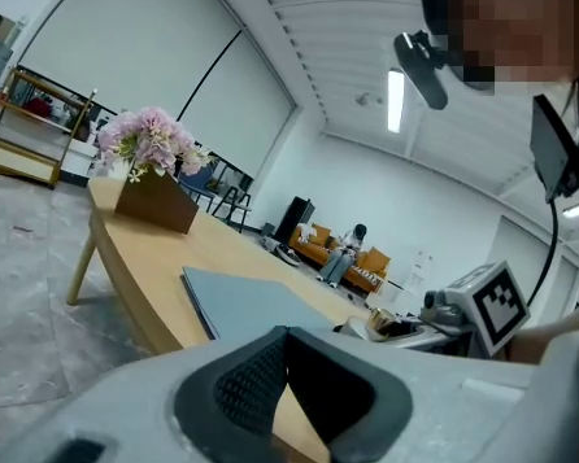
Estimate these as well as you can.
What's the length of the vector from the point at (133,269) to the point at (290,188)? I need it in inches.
About 160.9 inches.
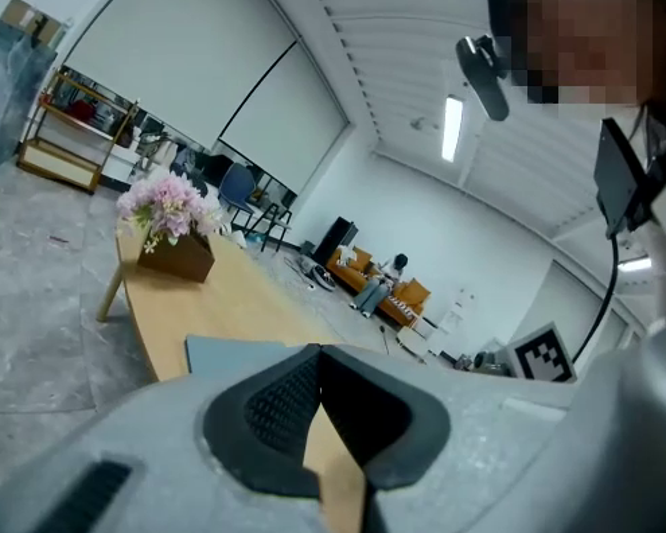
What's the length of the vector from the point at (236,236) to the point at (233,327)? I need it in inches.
About 77.8 inches.
